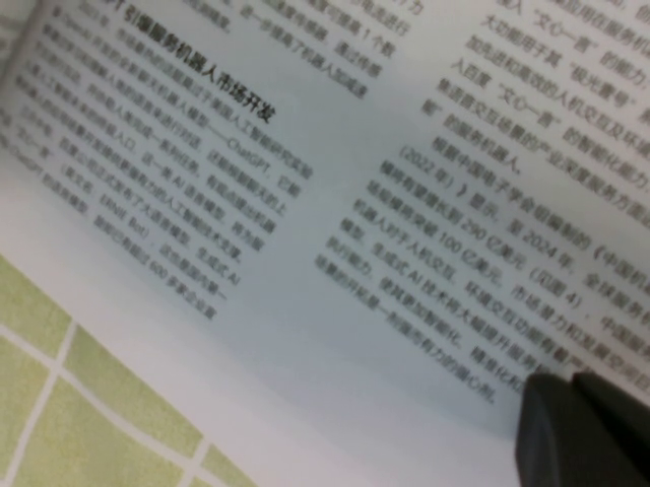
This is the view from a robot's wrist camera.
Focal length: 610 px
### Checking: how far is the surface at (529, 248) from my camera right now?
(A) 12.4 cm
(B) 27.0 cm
A

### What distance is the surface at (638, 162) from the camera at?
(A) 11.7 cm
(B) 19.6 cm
A

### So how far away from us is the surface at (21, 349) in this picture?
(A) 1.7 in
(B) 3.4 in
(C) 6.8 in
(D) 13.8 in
C

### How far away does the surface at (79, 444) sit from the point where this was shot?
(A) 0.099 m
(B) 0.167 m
B

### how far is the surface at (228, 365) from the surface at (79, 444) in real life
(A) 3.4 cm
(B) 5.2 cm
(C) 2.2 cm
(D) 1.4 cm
B

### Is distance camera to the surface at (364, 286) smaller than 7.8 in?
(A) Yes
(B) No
A

